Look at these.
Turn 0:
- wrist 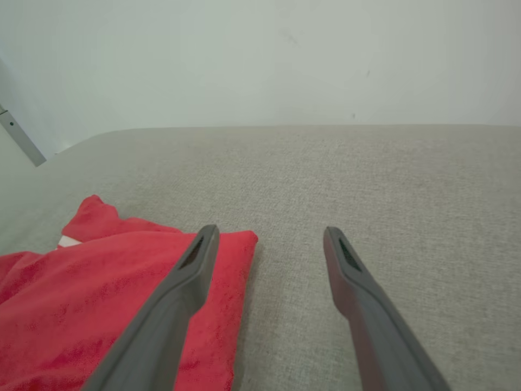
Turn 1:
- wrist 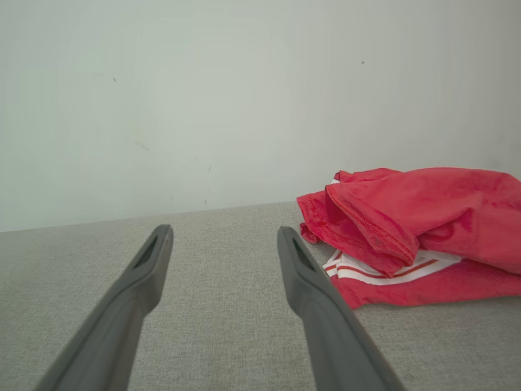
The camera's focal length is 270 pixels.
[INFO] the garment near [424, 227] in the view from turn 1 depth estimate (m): 0.22
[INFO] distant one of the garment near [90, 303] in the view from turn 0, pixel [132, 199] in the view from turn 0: pixel [132, 199] in the view from turn 0
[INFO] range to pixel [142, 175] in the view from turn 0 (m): 0.34
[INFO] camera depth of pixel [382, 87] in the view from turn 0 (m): 0.53
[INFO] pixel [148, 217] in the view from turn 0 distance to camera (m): 0.26
